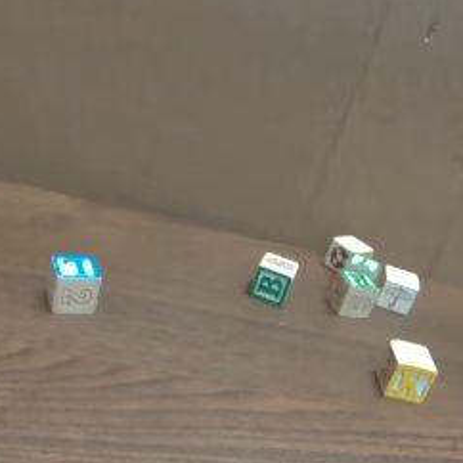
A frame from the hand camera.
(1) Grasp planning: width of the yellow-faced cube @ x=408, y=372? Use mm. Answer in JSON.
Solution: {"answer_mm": 35}
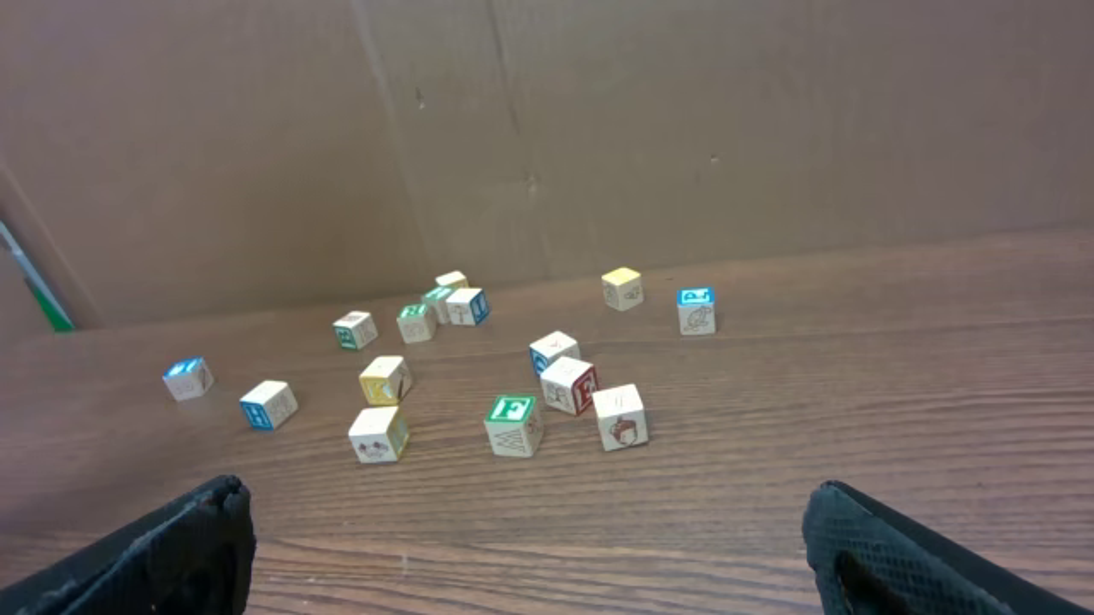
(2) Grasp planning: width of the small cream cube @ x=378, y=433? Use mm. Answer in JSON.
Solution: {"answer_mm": 44}
